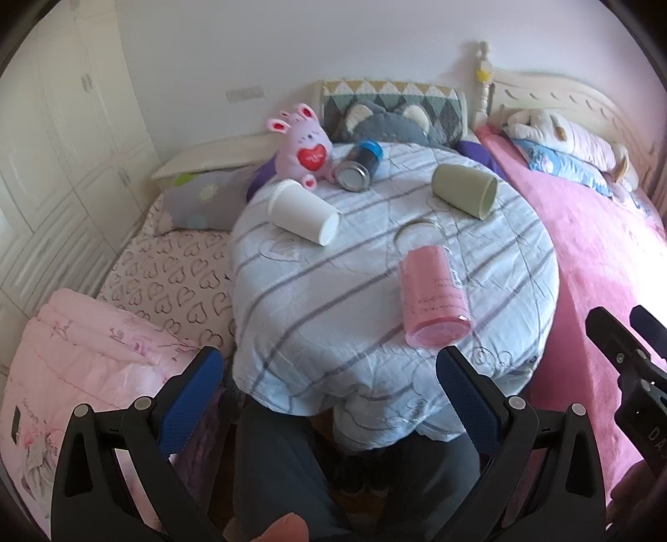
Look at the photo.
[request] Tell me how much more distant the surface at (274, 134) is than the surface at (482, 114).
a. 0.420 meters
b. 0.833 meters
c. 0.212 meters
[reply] a
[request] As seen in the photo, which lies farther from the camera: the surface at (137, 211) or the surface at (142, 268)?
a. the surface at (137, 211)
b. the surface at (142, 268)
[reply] a
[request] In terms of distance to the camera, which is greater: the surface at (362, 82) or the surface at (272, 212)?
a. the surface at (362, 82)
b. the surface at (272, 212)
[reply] a
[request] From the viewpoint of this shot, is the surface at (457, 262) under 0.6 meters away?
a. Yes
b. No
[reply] a
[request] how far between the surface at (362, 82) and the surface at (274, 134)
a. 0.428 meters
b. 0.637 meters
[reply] b
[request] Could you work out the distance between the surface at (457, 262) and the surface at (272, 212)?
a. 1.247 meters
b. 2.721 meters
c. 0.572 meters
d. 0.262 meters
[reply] d
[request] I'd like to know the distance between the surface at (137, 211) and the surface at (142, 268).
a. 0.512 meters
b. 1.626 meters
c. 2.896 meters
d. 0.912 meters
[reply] d
